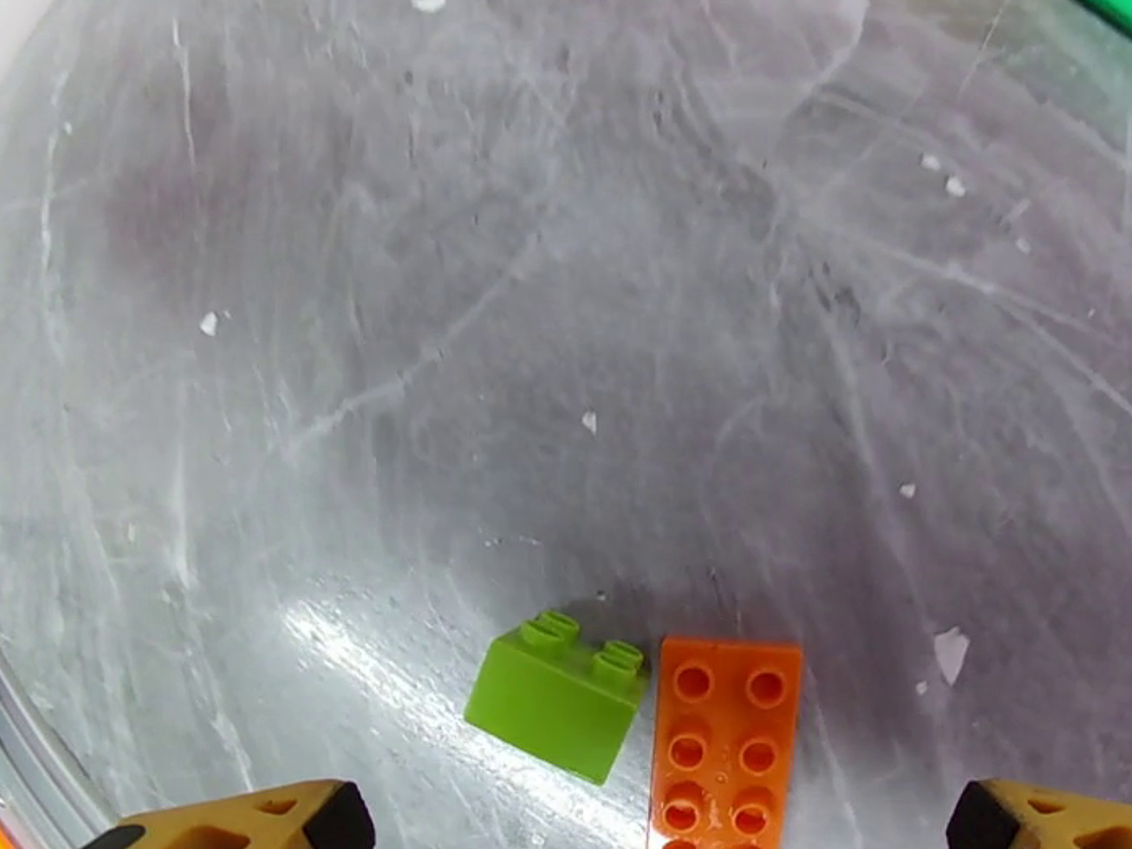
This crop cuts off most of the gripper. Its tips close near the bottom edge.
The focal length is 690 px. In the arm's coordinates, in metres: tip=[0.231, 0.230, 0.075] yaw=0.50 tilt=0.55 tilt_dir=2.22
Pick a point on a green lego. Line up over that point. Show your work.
Green lego: pixel (562, 698)
Spot straight below the gripper: (687, 729)
Offset right in the image ≈ -0.023 m
Offset up in the image ≈ 0.012 m
Image right, in the arm's axes = (cos(yaw), sin(yaw)) = (cos(0.50), sin(0.50)) = (0.878, 0.479)
Image up, in the arm's axes = (-sin(yaw), cos(yaw)) = (-0.479, 0.878)
Move = offset right × image right + offset up × image up = -0.023 × (0.878, 0.479) + 0.012 × (-0.479, 0.878) = (-0.026, 0.000) m
New position = tip + move = (0.231, 0.230) + (-0.026, 0.000) = (0.205, 0.230) m
Length of the move = √((-0.026)² + 0.000²) = 0.026 m
Lined up to begin with (within 0.02 m)? 0.026 ≥ 0.02, so no
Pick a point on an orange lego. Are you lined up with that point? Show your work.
Orange lego: pixel (728, 695)
Spot straight below the gripper: (687, 729)
Offset right in the image ≈ 0.010 m
Offset up in the image ≈ 0.007 m
Image right, in the arm's axes = (cos(yaw), sin(yaw)) = (cos(0.50), sin(0.50)) = (0.878, 0.479)
Image up, in the arm's axes = (-sin(yaw), cos(yaw)) = (-0.479, 0.878)
Move = offset right × image right + offset up × image up = 0.010 × (0.878, 0.479) + 0.007 × (-0.479, 0.878) = (0.005, 0.011) m
New position = tip + move = (0.231, 0.230) + (0.005, 0.011) = (0.236, 0.241) m
Length of the move = √(0.005² + 0.011²) = 0.012 m
Lined up (within 0.02 m)? 0.012 < 0.02, so yes
